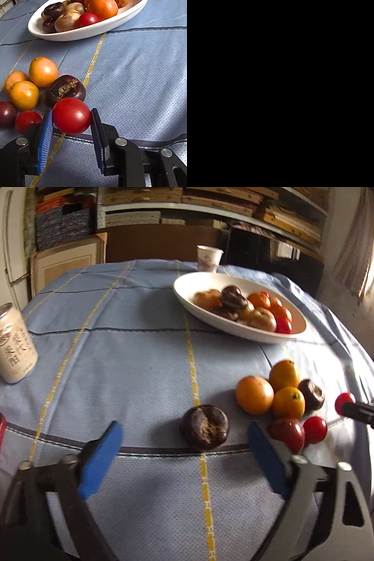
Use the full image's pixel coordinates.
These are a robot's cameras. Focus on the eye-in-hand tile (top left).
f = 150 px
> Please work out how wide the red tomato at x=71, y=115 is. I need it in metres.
About 0.03 metres
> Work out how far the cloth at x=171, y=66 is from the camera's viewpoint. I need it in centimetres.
About 15 centimetres
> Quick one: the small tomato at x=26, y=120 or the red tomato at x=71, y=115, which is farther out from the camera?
The small tomato
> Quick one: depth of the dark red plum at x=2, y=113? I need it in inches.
About 6 inches
